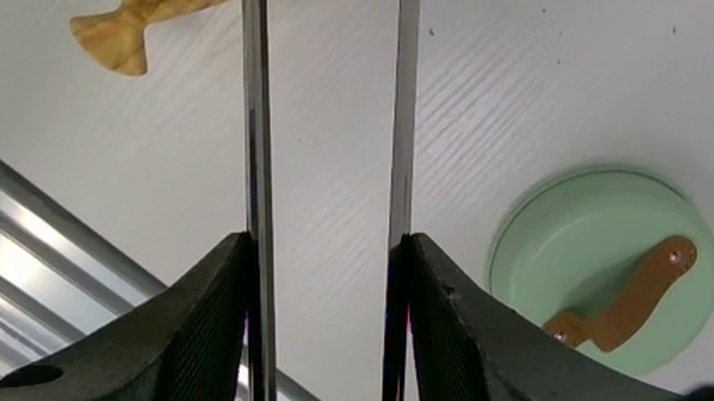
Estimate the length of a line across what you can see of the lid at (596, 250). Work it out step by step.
Real size ≈ 10.6 cm
Opposite edges: (522, 201), (705, 324)
Size in pixels = √((705 - 522)² + (324 - 201)²) = 220 px
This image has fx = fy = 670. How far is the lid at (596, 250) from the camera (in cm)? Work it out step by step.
Depth = focal length · real size / size in pixels = 670 · 10.6 / 220 = 32.3 cm
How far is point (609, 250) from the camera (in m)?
0.302
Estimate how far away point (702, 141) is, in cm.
31.1
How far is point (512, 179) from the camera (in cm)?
31.6
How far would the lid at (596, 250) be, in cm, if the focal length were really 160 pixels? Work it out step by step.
Depth = focal length · real size / size in pixels = 160 · 10.6 / 220 = 7.7 cm
